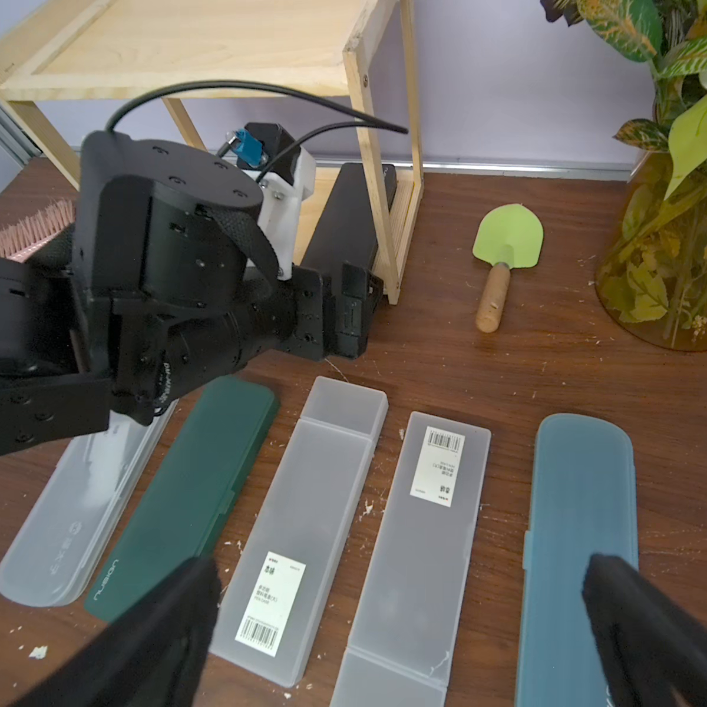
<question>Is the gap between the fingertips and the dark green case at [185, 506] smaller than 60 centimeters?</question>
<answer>Yes.</answer>
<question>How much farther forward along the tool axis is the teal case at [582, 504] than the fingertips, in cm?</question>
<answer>16.5 centimeters.</answer>
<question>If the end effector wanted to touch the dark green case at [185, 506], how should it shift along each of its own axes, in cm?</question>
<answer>17.6 centimeters to the left, 17.5 centimeters down and 18.8 centimeters forward.</answer>
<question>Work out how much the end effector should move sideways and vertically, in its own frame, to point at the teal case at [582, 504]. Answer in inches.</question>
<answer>5.9 inches to the right and 5.7 inches down.</answer>
